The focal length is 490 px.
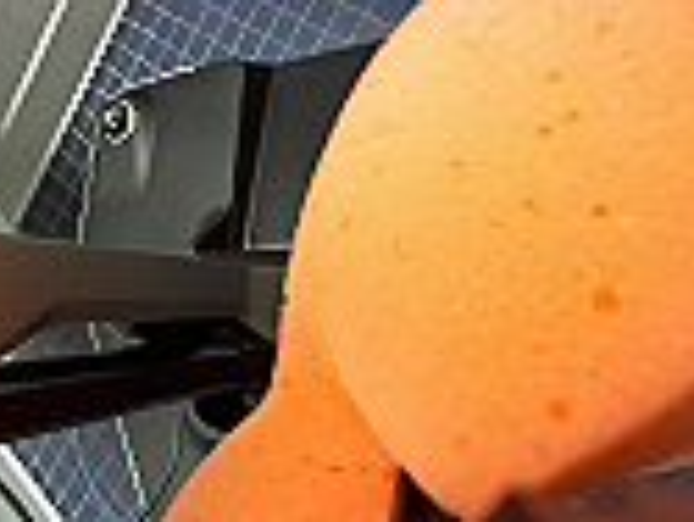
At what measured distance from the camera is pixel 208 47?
0.936 m

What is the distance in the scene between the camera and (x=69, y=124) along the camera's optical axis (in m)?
1.085

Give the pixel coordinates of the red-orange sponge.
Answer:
[580, 236]

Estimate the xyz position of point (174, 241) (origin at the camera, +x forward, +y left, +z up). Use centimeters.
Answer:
(54.4, 19.0, 2.1)

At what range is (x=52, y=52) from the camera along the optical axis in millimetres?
997

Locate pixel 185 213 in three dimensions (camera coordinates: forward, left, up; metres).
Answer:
(0.547, 0.179, 0.053)

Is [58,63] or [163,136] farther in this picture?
[58,63]

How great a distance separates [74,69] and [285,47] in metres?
0.505

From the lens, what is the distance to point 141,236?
1.861ft

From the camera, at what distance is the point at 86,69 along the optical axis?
41.83 inches

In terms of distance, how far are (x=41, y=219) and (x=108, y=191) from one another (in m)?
0.624

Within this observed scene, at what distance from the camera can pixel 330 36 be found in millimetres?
818

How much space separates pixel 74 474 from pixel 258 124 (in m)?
0.856

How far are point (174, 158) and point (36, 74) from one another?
2.125 ft

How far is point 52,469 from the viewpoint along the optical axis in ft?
3.357

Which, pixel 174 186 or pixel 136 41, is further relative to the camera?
pixel 136 41

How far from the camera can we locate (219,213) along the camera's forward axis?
0.524m

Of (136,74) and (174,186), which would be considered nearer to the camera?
(174,186)
